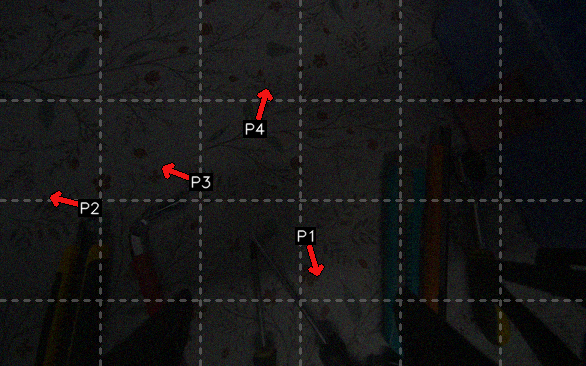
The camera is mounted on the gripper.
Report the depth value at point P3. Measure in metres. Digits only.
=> 0.188
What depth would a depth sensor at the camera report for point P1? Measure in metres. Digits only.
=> 0.176
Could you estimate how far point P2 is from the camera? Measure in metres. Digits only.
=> 0.178
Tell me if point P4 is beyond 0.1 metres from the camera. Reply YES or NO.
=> YES
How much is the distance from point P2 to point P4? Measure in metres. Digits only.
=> 0.209
